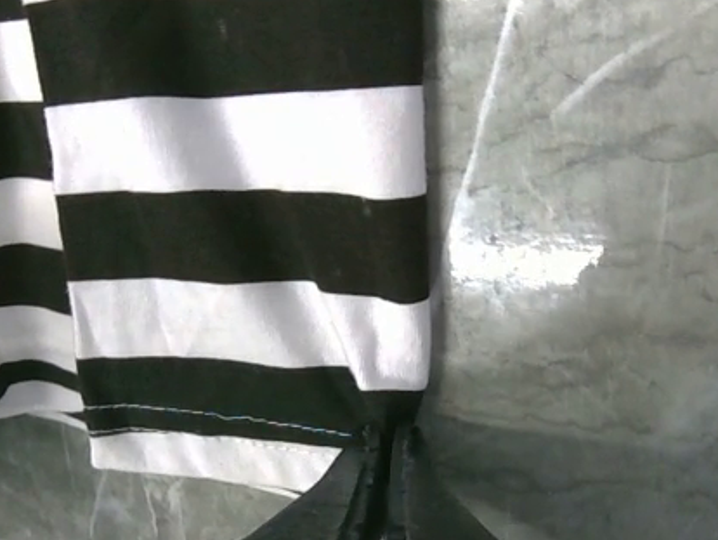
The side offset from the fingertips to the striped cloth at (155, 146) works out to 49 mm to the left.
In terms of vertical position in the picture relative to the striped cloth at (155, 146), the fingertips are further down.
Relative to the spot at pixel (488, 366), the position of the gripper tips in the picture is lower.
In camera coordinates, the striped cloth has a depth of 142 mm.
